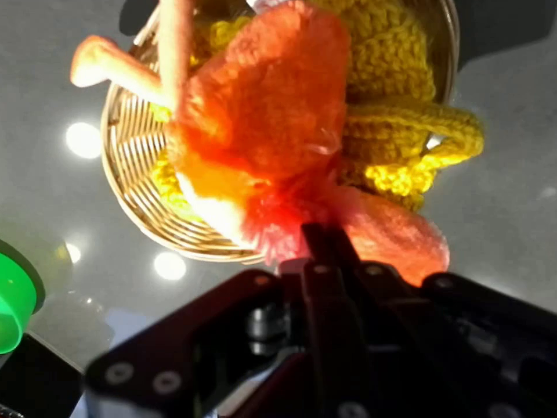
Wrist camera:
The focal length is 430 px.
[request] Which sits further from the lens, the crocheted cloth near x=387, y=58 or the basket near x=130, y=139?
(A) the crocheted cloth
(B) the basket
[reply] (B) the basket
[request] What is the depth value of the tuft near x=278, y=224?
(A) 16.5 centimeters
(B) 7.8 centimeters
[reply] (A) 16.5 centimeters
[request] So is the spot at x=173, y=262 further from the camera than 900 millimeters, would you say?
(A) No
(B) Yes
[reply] (A) No
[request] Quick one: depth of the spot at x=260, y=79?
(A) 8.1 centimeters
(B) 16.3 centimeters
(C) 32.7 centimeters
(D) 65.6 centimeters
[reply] (B) 16.3 centimeters
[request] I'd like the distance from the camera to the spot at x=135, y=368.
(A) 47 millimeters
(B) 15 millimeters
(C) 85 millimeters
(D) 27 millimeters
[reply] (C) 85 millimeters
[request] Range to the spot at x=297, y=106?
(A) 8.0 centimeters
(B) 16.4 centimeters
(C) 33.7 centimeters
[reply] (B) 16.4 centimeters
